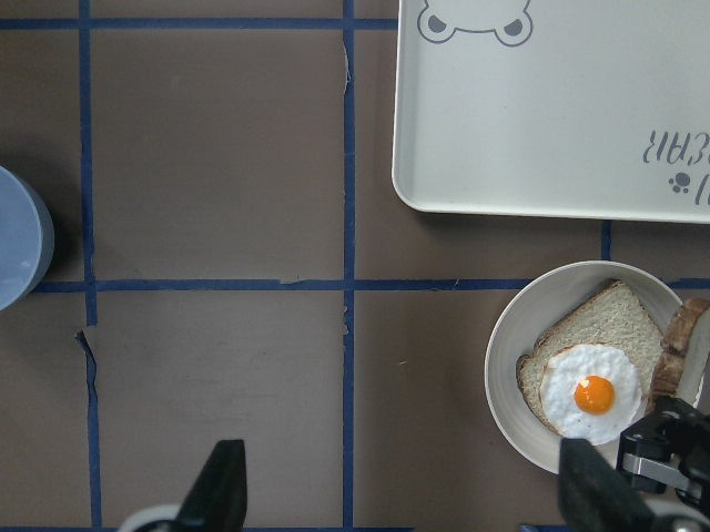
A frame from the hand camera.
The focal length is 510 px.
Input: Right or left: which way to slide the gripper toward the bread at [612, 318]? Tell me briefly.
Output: Right for the bread at [612, 318].
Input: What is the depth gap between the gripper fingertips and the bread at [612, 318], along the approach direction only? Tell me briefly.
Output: Something like 0.303 metres.
